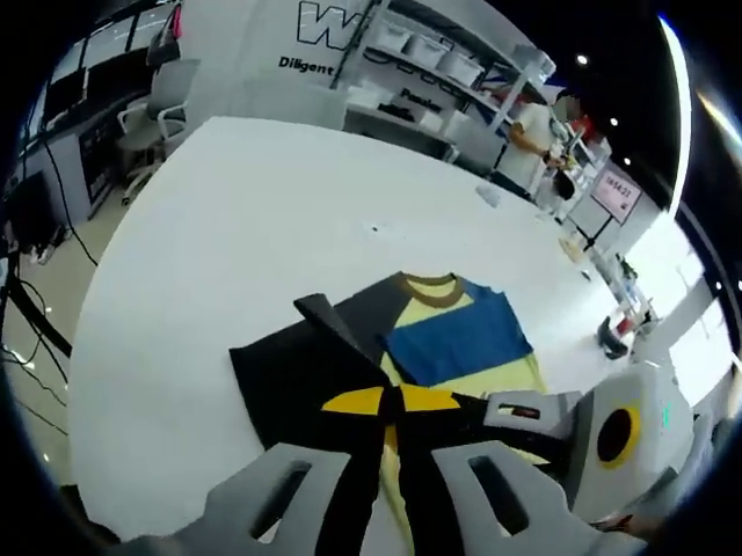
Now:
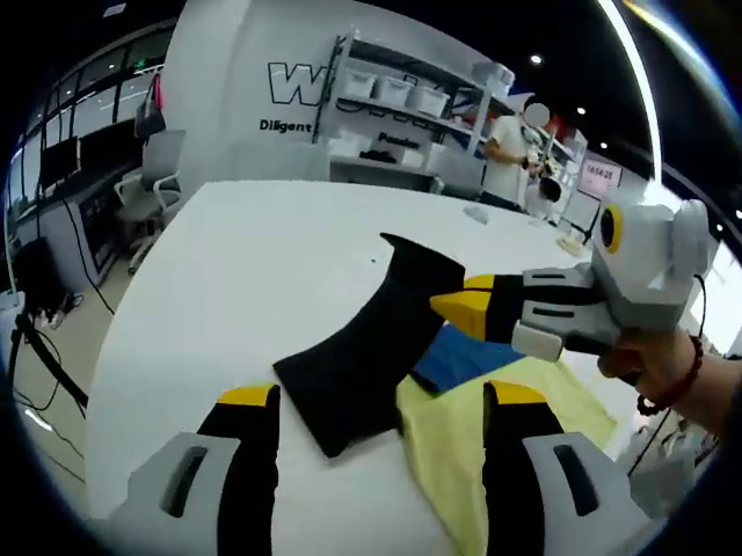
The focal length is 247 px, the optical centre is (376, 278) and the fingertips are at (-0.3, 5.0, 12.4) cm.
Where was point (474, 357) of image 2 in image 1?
[458, 355]
